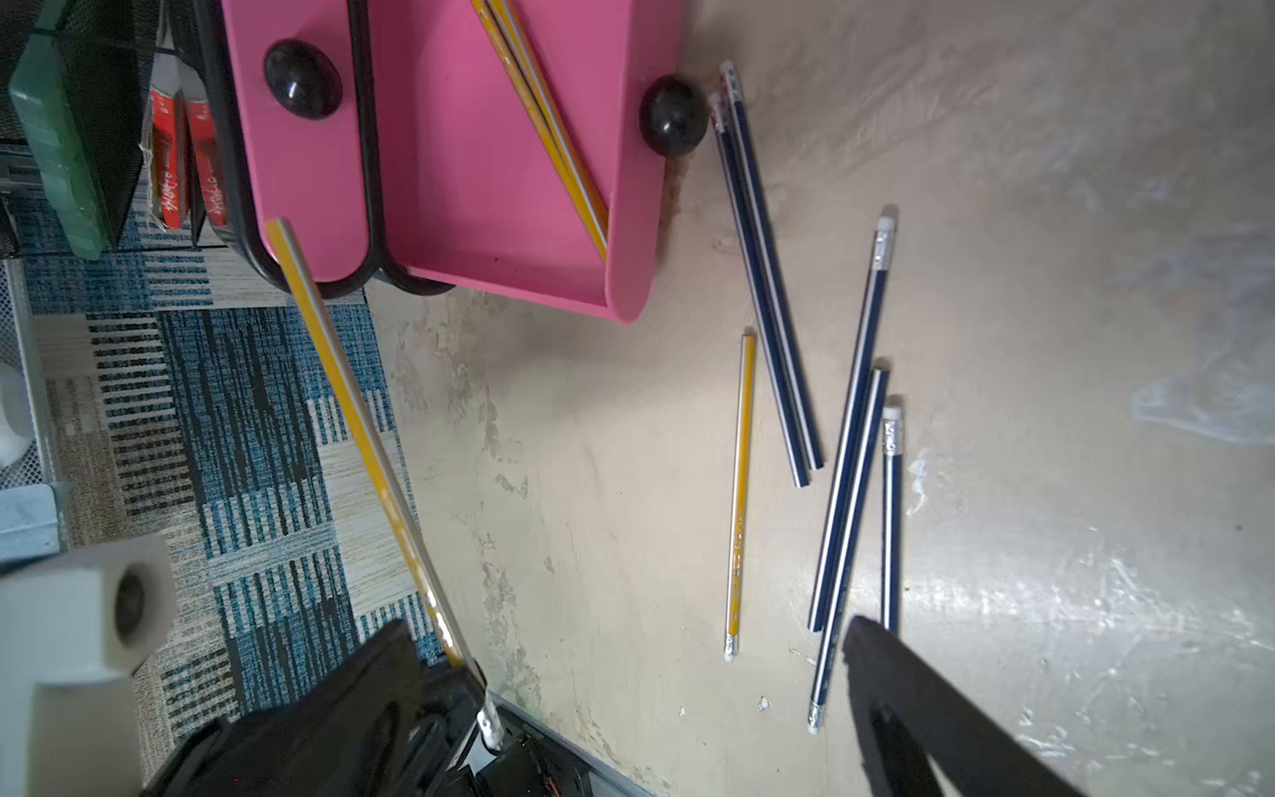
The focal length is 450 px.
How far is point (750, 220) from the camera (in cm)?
22.6
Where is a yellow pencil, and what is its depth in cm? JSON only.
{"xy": [750, 339], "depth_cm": 23.8}
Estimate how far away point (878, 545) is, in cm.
21.1
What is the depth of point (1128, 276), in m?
0.141
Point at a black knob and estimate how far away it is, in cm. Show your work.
Pixel: (303, 78)
Edge pixels: (279, 102), (325, 56)
Size in pixels = √((325 - 279)² + (102 - 56)²) = 65 px
True size ≈ 3.0 cm
Depth = focal length × true size / size in pixels = 450 × 3.0 / 65 = 20.8 cm
